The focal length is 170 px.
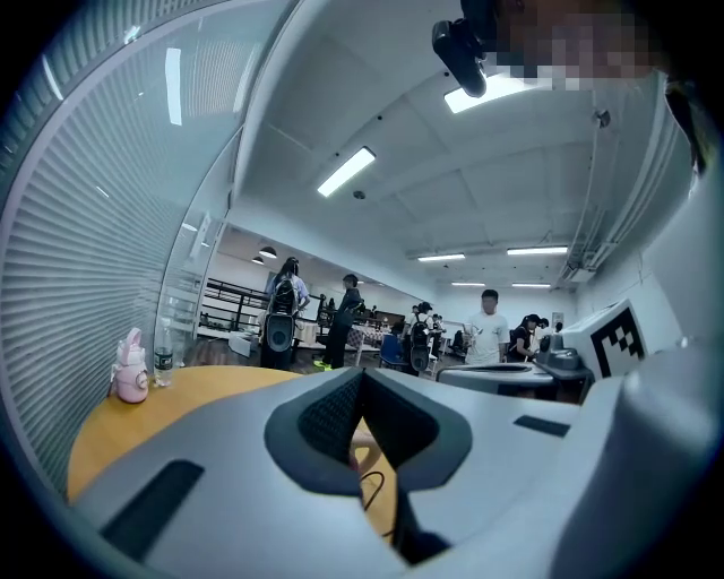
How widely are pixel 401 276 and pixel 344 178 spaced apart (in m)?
4.25

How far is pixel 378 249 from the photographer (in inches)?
199.32

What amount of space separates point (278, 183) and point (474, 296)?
6.62 metres

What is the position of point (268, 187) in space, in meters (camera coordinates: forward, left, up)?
(2.913, 1.899, 2.024)

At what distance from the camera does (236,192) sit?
7.123 feet

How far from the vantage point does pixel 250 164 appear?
6.721 ft

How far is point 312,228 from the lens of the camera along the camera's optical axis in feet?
12.05

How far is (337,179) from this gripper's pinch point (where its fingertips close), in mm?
2589

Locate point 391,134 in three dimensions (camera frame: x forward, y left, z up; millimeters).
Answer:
(2045, -439, 2309)

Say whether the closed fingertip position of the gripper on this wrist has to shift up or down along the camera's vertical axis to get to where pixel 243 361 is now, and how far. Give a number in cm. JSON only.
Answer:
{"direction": "down", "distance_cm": 106.3}

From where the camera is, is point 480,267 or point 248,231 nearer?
point 248,231

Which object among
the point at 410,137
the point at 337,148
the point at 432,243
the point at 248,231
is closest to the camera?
the point at 410,137

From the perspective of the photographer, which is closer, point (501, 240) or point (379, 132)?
point (379, 132)

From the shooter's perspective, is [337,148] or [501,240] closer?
[337,148]

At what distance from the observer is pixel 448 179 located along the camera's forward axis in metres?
2.63

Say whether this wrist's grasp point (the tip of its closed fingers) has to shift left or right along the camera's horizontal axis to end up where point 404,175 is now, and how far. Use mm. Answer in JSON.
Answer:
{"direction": "right", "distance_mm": 774}

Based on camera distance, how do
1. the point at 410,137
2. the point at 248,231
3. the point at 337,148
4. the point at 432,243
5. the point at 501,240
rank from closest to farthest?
the point at 410,137 < the point at 337,148 < the point at 248,231 < the point at 501,240 < the point at 432,243

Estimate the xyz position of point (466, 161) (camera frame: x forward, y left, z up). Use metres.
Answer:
(2.150, -1.684, 2.050)

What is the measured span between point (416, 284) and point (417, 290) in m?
0.24

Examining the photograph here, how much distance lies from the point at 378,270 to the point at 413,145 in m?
3.43

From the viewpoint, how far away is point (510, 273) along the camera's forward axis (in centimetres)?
498.5

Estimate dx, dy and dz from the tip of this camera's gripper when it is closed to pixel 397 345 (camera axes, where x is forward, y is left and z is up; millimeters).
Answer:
(2914, -634, -1025)

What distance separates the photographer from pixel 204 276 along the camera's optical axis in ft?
6.90

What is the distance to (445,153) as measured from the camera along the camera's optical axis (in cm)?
214.7

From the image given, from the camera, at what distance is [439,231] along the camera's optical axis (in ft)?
14.06

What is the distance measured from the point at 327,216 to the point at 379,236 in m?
1.80

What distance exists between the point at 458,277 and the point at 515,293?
2208mm
